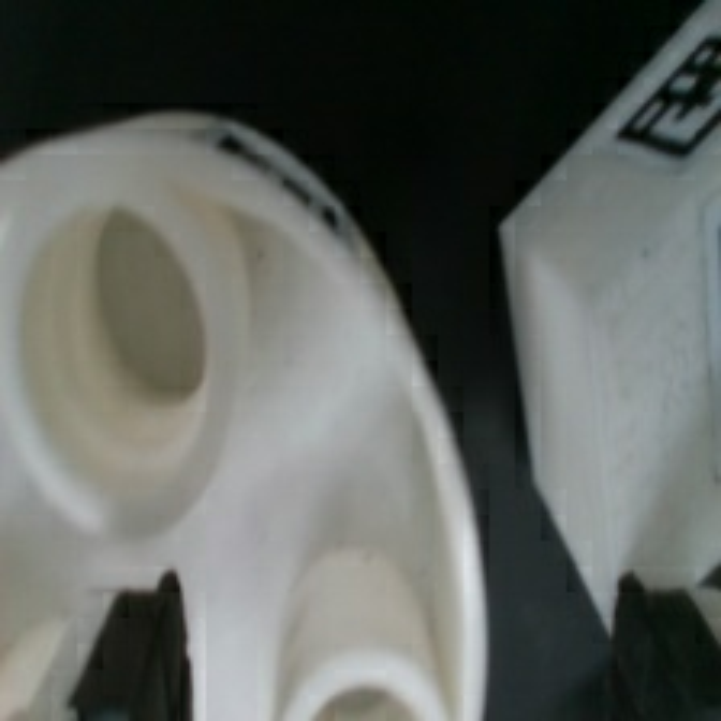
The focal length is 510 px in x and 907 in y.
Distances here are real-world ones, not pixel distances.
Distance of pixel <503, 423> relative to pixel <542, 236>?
1.1 in

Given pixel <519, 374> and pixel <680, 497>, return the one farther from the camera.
pixel <519, 374>

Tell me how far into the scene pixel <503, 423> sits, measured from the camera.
4.4 in

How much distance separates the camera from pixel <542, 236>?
3.8 in

